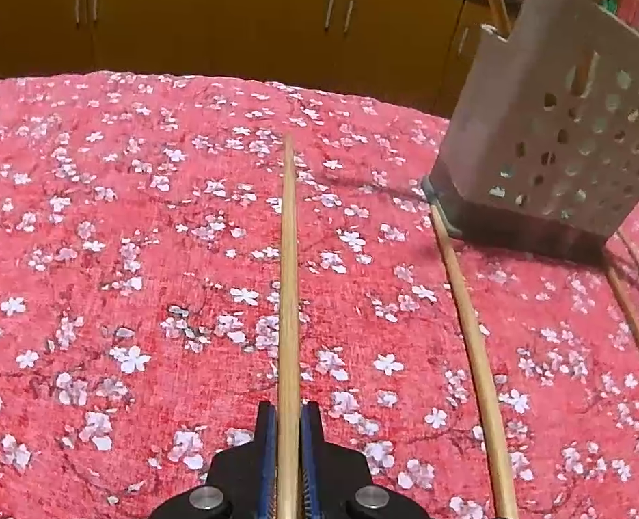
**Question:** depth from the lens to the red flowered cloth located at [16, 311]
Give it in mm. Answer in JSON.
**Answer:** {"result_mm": 129}

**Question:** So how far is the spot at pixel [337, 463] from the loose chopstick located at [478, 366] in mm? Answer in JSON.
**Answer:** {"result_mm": 90}

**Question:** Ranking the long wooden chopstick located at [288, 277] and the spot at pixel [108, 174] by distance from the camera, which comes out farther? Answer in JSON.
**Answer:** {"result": "spot at pixel [108, 174]"}

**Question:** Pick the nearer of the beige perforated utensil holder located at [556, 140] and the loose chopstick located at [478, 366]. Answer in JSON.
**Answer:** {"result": "loose chopstick"}

